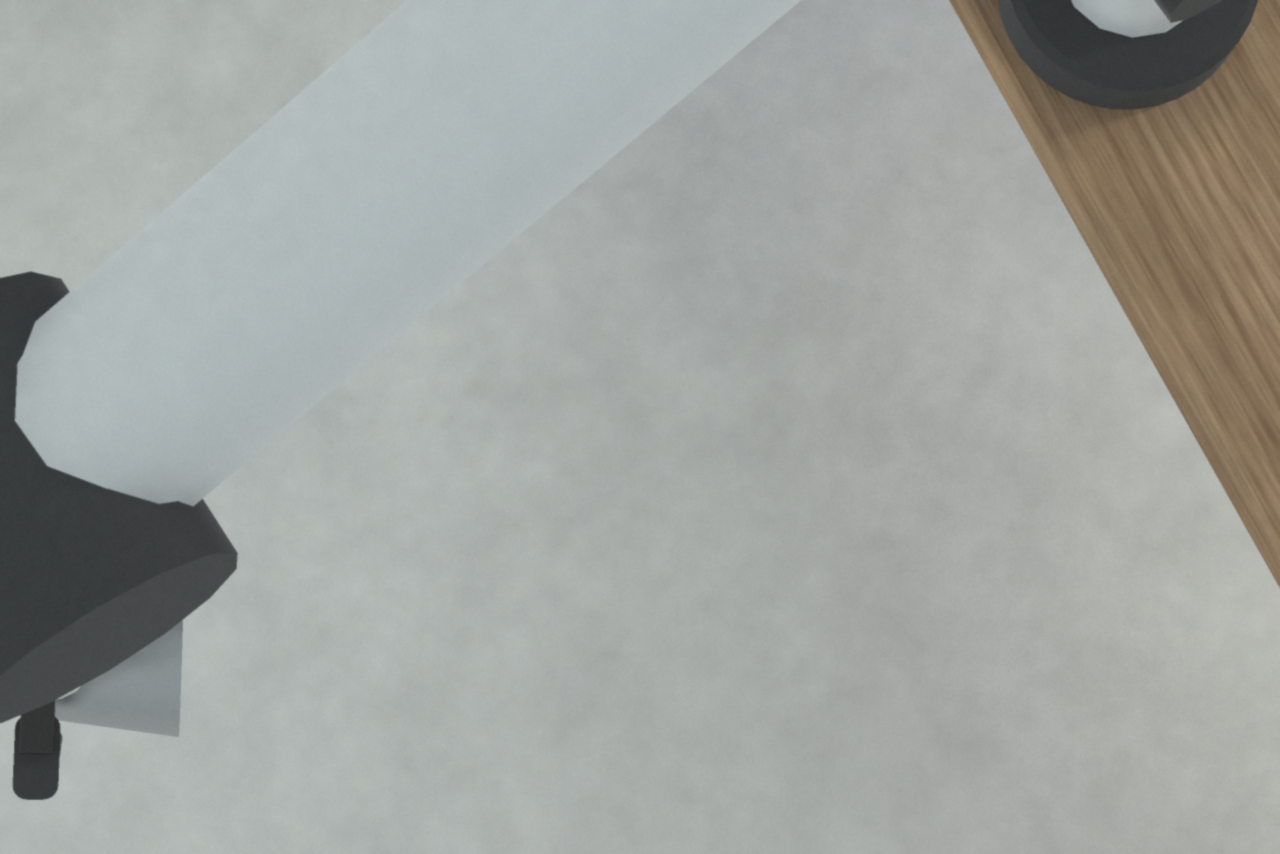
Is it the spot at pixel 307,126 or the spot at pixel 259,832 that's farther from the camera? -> spot at pixel 259,832
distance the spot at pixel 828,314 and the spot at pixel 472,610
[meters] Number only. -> 0.34
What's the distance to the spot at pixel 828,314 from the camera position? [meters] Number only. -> 1.77
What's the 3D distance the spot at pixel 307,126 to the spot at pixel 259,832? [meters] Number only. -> 1.20
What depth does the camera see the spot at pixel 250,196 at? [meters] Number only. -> 0.59
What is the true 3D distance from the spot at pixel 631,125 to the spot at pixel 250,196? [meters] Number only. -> 0.10
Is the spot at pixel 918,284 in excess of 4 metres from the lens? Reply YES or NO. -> NO
